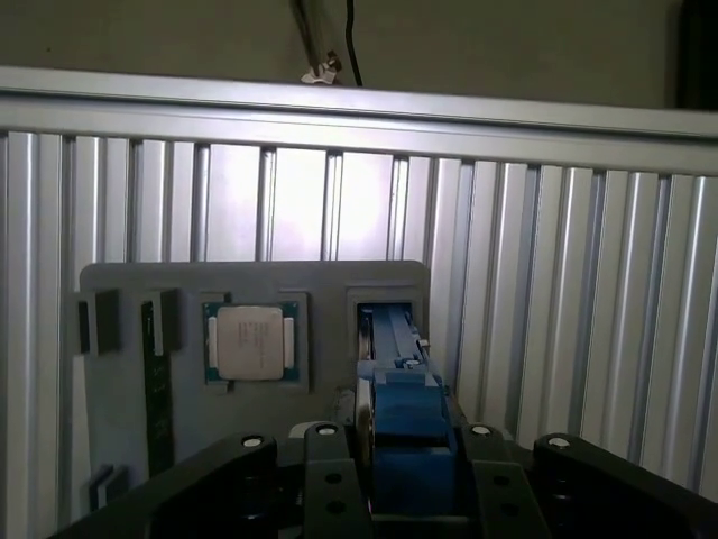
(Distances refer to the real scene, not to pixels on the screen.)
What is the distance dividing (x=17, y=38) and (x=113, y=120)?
1.156 m

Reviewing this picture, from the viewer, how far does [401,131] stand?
0.854ft

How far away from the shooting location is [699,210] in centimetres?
26.6

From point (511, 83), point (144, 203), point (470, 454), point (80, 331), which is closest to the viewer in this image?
point (470, 454)

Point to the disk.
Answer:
(387, 338)

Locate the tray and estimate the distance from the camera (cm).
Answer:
(136, 282), 25.7 cm

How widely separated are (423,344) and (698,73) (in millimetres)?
1195

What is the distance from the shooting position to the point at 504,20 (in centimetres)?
103.1

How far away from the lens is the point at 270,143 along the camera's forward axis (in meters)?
0.261

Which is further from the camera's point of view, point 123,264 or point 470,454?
point 123,264

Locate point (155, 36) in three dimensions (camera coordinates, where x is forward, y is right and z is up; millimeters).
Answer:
(1048, -489, 569)

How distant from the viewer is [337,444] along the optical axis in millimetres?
108

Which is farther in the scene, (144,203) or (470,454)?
(144,203)

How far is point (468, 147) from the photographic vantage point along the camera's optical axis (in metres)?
0.261

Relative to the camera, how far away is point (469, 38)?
1.030 meters

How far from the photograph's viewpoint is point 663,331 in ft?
0.889

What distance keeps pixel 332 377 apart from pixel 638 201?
21.2cm

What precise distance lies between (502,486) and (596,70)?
3.990 ft

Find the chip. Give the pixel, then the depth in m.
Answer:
[249, 343], 0.249 m

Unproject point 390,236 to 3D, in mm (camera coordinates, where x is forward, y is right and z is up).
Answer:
(265, 18, 23)

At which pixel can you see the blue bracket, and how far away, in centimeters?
[406, 417], 12.4 centimeters
